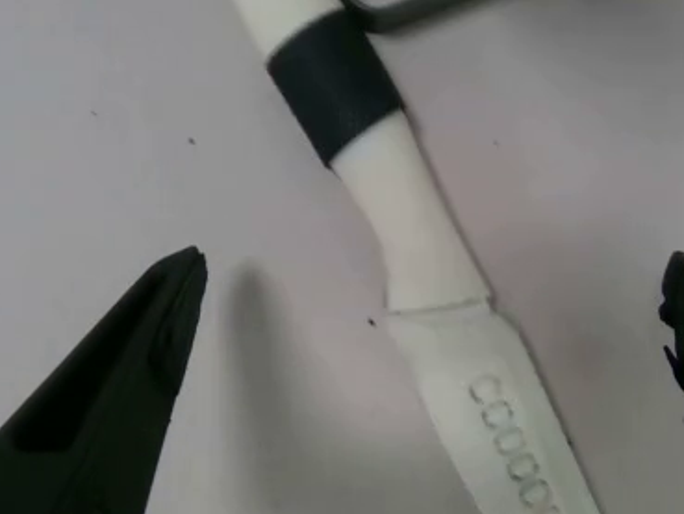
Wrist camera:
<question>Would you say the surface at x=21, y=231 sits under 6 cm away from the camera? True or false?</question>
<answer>False.</answer>
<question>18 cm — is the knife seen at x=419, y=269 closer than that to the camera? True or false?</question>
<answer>True.</answer>
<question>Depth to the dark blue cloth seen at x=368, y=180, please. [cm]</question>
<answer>No dark blue cloth in view.</answer>
